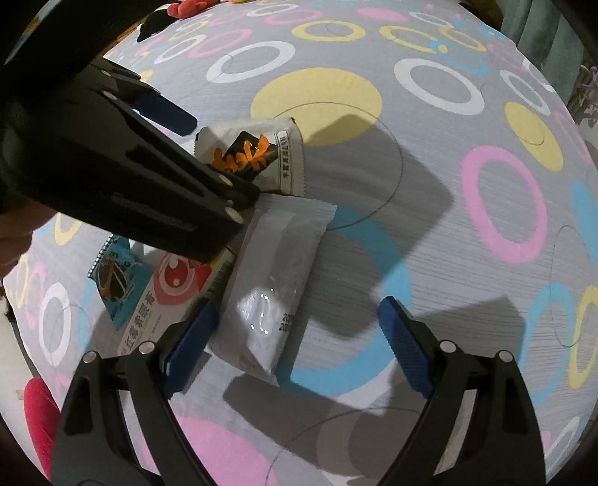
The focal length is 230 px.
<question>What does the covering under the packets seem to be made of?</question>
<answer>It seems to be made of fabric.</answer>
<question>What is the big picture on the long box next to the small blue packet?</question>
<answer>A red eye-like design</answer>
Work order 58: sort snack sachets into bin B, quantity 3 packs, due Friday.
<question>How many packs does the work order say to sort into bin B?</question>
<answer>3 packs</answer>
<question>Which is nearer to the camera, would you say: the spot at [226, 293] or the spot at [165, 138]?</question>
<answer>the spot at [165, 138]</answer>
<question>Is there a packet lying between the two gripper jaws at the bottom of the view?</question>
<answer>Yes, a packet is lying between them.</answer>
